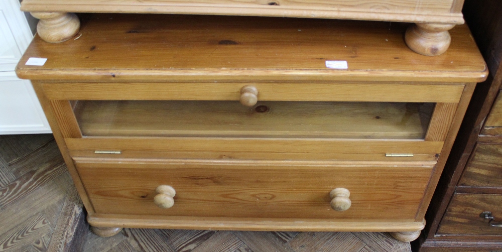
Input: Is the glass panel bigger than the turned wooden foot near x=428, y=38, or the other way around?
Output: the glass panel
Input: What's the end-to-end length of the wooden tv stand near x=252, y=123? A rough figure will do.
Output: 0.8 m
Input: Depth estimate for the wooden tv stand near x=252, y=123, please. A rough figure will do.
Output: 1.3 m
Input: Using depth, how far is the turned wooden foot near x=428, y=38 from the wooden tv stand near x=252, y=123? A rough figure will do.
Output: 0.4 m
